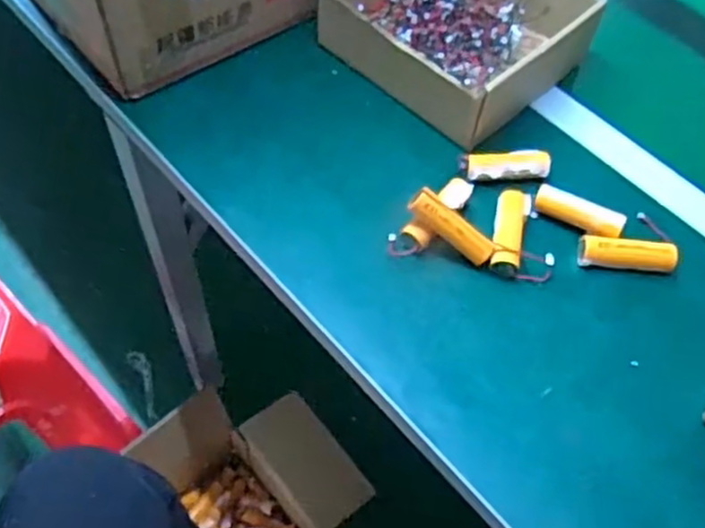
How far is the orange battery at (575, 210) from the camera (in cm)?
56.7
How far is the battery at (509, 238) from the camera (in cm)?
55.6
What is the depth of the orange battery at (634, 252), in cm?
55.4
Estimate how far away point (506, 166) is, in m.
0.59
